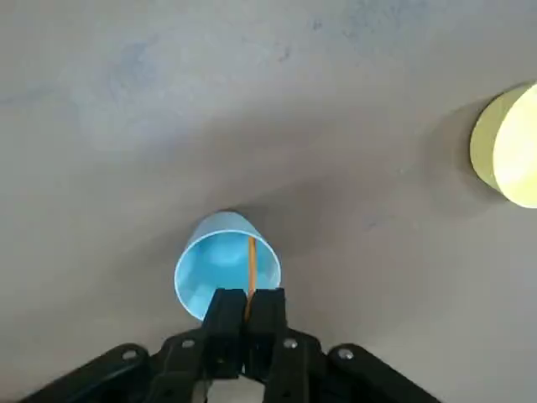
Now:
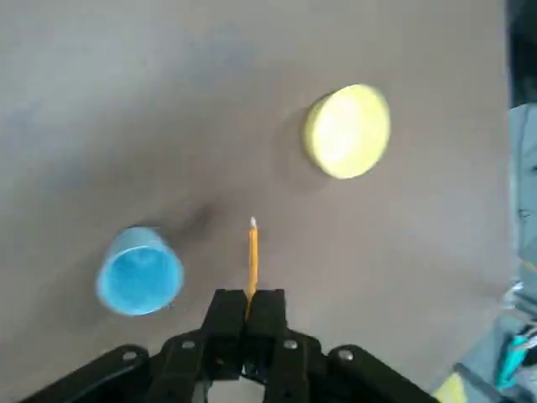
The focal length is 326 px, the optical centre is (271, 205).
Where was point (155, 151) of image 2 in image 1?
[276, 121]
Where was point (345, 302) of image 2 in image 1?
[466, 378]
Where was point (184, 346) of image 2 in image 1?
on the gripper
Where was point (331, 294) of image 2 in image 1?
[450, 361]
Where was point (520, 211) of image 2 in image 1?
out of view
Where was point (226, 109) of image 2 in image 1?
[376, 82]
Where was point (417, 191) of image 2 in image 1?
out of view
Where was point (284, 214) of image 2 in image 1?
[417, 239]
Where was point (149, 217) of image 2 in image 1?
[250, 202]
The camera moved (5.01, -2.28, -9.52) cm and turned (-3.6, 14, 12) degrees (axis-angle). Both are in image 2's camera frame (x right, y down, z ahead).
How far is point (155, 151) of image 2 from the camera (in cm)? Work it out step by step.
Same point in image 1: (276, 121)
Lens distortion: small
Corrected for the turn = (276, 121) rotated by (3.6, -14, -12) degrees = (174, 105)
Shift in y = 105 − 151 = -46 px
Pixels from centre = 105 − 205 = -100 px
Depth = (focal length × move down − pixels from centre × move ahead) ÷ shift = (326 × (-2.28) − (-100) × (-9.52)) ÷ (-46) = (-743.28 − 952) ÷ (-46) = -1695.28 ÷ (-46) = 36.9 cm
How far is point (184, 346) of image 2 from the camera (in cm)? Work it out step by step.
Same point in image 1: it moves with the camera, so can't triangulate
Depth by eye ≈ 10.0 cm
